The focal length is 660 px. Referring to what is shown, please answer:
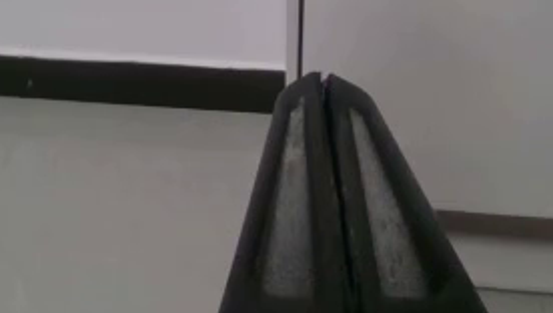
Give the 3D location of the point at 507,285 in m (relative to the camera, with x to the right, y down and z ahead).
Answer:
(0.243, 0.135, 0.697)

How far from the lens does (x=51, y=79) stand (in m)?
0.859

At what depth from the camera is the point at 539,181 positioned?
22.49 inches

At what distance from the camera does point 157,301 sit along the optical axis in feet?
2.254

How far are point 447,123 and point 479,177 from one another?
73mm

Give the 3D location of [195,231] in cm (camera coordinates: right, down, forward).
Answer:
(-9.2, 8.4, 74.9)

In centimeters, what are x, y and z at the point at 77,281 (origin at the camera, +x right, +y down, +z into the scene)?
(-21.2, 13.3, 70.3)

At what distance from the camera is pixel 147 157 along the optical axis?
82.3cm

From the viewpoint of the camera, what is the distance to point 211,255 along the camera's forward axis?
2.382 feet

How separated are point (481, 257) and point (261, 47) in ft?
1.159

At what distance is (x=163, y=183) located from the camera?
0.793 m

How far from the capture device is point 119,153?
825 mm

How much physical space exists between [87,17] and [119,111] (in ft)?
0.448

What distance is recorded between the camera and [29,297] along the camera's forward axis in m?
0.689

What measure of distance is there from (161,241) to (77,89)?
26.2 centimetres

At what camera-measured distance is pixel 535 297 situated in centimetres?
70.1
